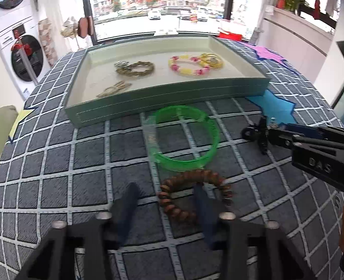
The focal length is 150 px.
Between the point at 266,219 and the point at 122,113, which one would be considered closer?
the point at 266,219

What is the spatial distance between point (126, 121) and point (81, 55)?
31.7 cm

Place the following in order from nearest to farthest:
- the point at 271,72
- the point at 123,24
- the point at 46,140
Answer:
the point at 46,140 → the point at 271,72 → the point at 123,24

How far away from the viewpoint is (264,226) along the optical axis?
6.5cm

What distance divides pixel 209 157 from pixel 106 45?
30.3cm

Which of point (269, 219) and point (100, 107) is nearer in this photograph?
point (269, 219)

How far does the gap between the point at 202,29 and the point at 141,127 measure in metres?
2.122

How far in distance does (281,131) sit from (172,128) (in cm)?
11.9

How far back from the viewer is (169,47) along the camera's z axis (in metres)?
0.298

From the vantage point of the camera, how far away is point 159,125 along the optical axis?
0.168m

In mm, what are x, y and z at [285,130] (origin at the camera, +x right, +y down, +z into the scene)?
(117, -11, 128)

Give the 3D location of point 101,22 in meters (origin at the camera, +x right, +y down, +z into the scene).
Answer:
(-0.853, -1.481, 1.367)

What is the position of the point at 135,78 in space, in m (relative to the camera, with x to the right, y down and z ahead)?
(-0.055, -0.095, 0.220)

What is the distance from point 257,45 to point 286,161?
2.267 m

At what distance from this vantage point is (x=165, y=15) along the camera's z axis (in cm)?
146.6

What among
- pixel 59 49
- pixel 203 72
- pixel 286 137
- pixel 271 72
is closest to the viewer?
pixel 286 137

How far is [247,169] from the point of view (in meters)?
0.138

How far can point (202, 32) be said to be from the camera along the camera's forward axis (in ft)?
5.477

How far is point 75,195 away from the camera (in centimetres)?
11.6

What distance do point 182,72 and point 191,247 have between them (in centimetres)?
22.9

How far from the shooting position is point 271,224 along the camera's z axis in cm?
6.5

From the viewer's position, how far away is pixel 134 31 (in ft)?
5.195

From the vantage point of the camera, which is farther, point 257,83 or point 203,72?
point 203,72
